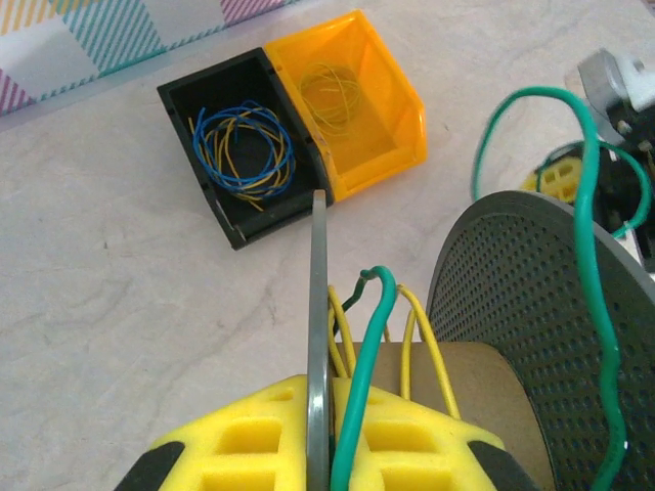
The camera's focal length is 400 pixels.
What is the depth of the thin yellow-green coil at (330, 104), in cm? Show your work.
True size ≈ 8.5 cm
Endpoints: (330, 64), (330, 134)
Apparent size = 134 − 64 = 70 px
Distance from the camera = focal length × true size / apparent size = 400 × 8.5 / 70 = 48.6 cm
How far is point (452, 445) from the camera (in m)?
0.061
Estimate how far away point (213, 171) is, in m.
0.388
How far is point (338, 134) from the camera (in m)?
0.489
